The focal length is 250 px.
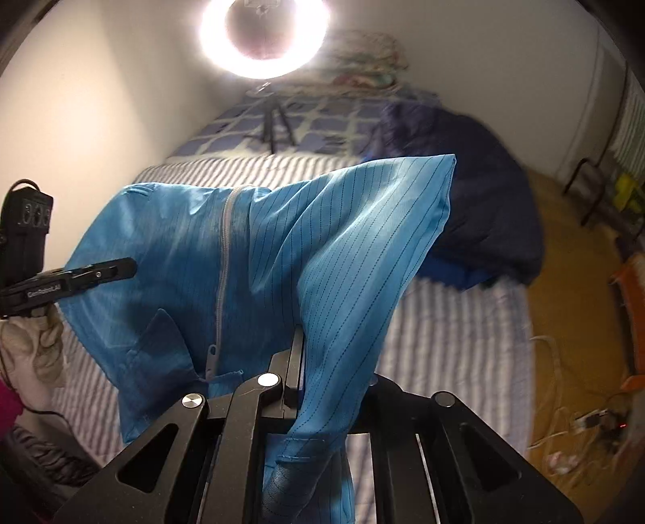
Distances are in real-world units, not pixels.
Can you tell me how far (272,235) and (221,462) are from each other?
0.466 ft

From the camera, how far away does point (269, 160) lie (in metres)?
0.52

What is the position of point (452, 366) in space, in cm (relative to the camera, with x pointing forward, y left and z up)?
(24.0, -15.5, -11.3)

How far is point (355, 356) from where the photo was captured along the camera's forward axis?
70 millimetres

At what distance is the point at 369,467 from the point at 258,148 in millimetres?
665

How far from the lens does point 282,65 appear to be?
426mm

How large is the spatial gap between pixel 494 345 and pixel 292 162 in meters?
0.50

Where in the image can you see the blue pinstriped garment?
(282, 258)

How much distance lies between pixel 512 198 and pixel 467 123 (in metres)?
0.20

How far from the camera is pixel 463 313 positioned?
0.907 ft

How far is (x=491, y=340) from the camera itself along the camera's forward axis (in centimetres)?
25.2

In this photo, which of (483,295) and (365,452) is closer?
(365,452)

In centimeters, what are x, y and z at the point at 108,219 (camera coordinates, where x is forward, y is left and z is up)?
(18.7, 21.7, 5.0)

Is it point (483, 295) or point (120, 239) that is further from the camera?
point (483, 295)

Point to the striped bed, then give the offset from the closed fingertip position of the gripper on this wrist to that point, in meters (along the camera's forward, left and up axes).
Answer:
(444, 335), offset (0.135, -0.150, -0.044)

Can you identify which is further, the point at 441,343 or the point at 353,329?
the point at 441,343

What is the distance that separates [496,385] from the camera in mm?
223

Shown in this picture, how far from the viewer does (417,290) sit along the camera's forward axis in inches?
11.93

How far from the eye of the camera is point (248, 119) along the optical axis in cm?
72.0
